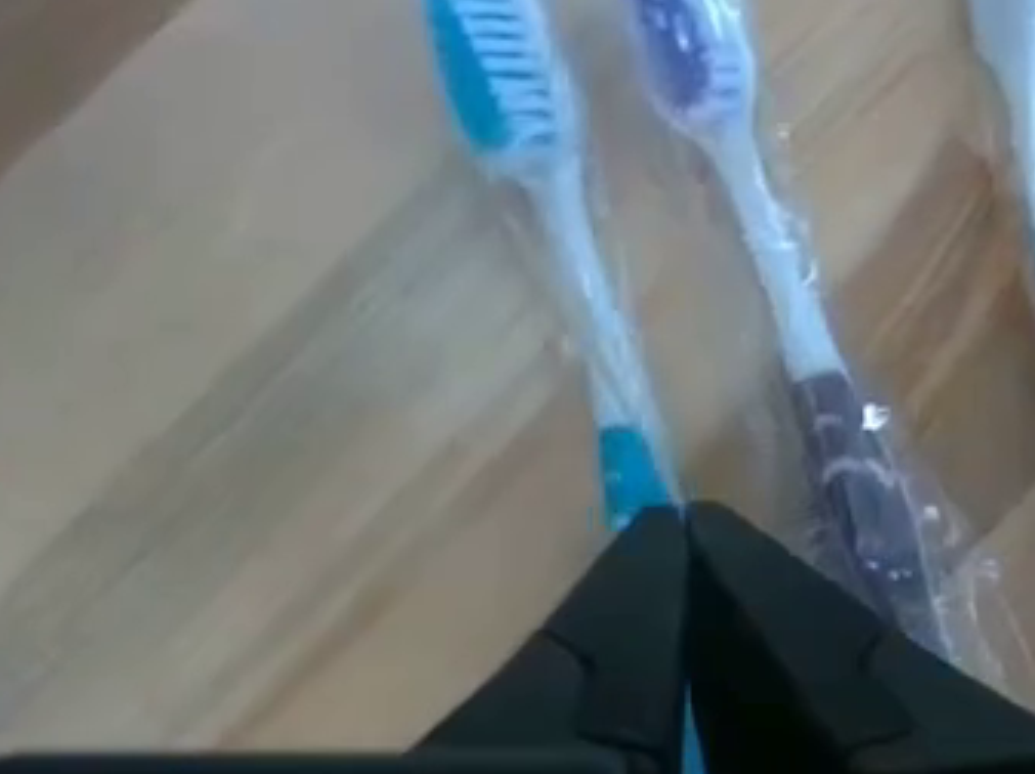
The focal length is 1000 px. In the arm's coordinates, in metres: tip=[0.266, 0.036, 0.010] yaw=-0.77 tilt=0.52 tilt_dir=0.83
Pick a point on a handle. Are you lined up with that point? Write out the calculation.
Handle: at (876, 511)
Where the gripper would land: (679, 529)
Error right in the picture ≈ 0.025 m
Error up in the picture ≈ 0.002 m
Picture right, in the arm's axes = (cos(yaw), sin(yaw)) = (cos(-0.77), sin(-0.77)) = (0.718, -0.696)
Picture up, in the arm's axes = (-sin(yaw), cos(yaw)) = (0.696, 0.718)
Move = error right × picture right + error up × picture up = 0.025 × (0.718, -0.696) + 0.002 × (0.696, 0.718) = (0.019, -0.016) m
Goal = tip + move = (0.266, 0.036) + (0.019, -0.016) = (0.285, 0.020) m
Distance to move = √(0.019² + (-0.016)²) = 0.025 m
Lined up (within 0.02 m)? 0.025 ≥ 0.02, so no
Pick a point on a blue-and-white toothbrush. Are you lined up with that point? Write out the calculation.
Blue-and-white toothbrush: at (508, 81)
Where the gripper would land: (679, 529)
Error right in the picture ≈ -0.022 m
Error up in the picture ≈ 0.054 m
Picture right, in the arm's axes = (cos(yaw), sin(yaw)) = (cos(-0.77), sin(-0.77)) = (0.718, -0.696)
Picture up, in the arm's axes = (-sin(yaw), cos(yaw)) = (0.696, 0.718)
Move = error right × picture right + error up × picture up = -0.022 × (0.718, -0.696) + 0.054 × (0.696, 0.718) = (0.022, 0.054) m
Goal = tip + move = (0.266, 0.036) + (0.022, 0.054) = (0.288, 0.090) m
Distance to move = √(0.022² + 0.054²) = 0.058 m
Lined up (within 0.02 m)? 0.058 ≥ 0.02, so no
